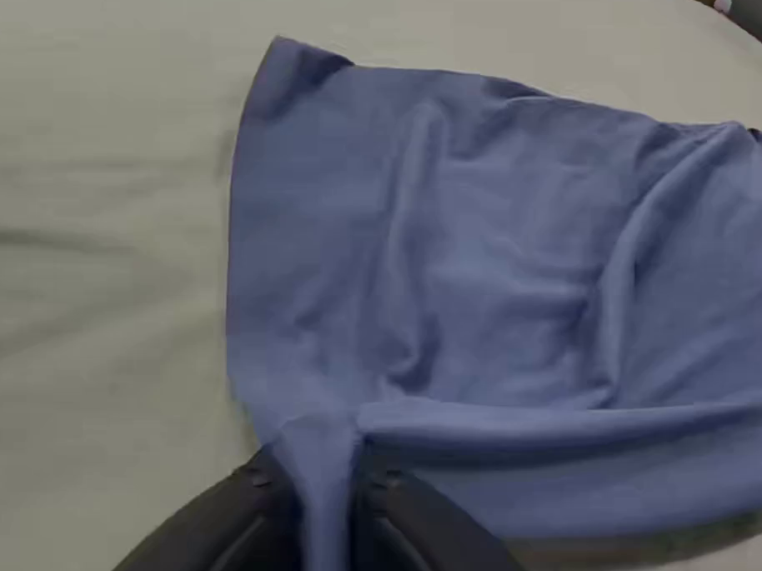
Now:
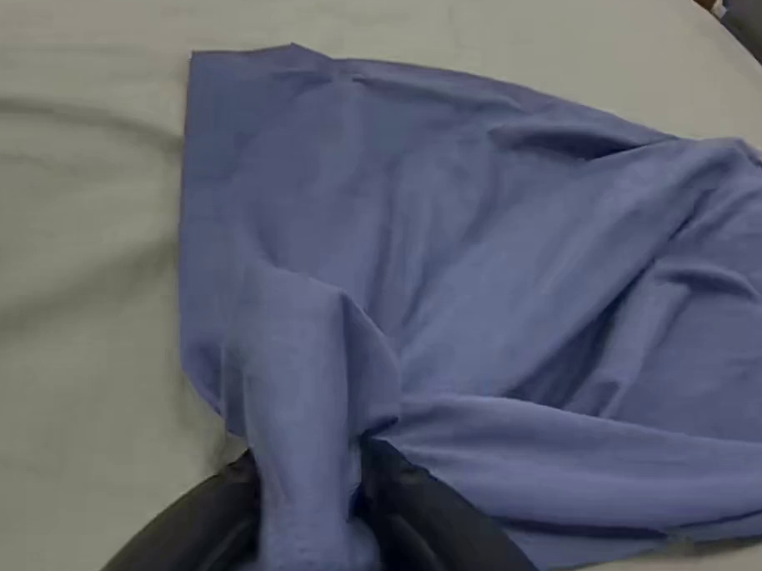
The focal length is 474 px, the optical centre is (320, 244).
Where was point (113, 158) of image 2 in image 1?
[129, 278]
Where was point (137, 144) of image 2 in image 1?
[153, 259]
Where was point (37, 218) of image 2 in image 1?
[55, 350]
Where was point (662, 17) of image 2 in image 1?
[673, 26]
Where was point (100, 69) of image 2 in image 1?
[108, 177]
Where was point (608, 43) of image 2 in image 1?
[627, 67]
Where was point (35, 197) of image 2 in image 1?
[51, 326]
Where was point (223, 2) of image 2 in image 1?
[229, 88]
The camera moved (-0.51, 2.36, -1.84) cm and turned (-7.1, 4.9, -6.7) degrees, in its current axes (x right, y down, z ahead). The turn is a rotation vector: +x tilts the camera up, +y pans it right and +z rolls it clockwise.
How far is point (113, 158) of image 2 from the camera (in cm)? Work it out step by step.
Match in image 1: (129, 278)
Lens distortion: too large to triangulate
Depth by eye ≈ 24.3 cm
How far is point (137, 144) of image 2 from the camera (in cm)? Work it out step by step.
Match in image 1: (153, 259)
Lens distortion: too large to triangulate
Depth by eye ≈ 25.2 cm
